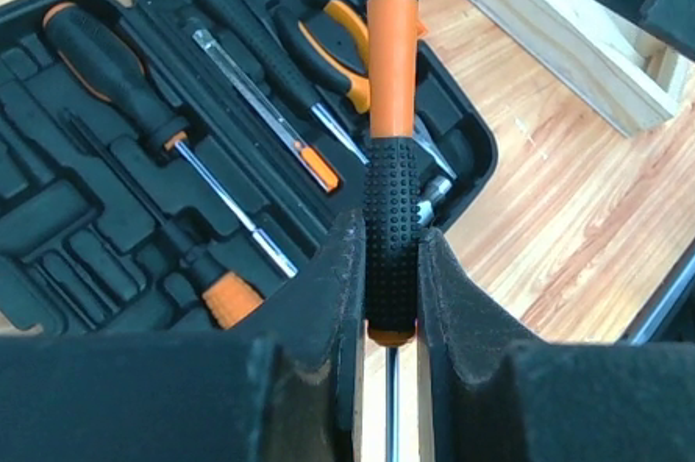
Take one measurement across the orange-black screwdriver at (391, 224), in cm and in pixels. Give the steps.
Physical size ≈ 1.2 cm
Opposite edges: (366, 224), (419, 224)
Apparent size = 419 - 366 = 53 px
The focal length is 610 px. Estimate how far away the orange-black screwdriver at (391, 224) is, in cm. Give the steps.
Distance from the camera = focal length * physical size / apparent size = 610 * 1.2 / 53 = 13.8 cm
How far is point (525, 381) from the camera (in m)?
0.038
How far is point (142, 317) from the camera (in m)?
0.317
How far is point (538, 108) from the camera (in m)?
0.515
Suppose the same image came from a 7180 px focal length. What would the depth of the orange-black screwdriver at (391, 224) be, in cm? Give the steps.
Distance from the camera = focal length * physical size / apparent size = 7180 * 1.2 / 53 = 162.6 cm
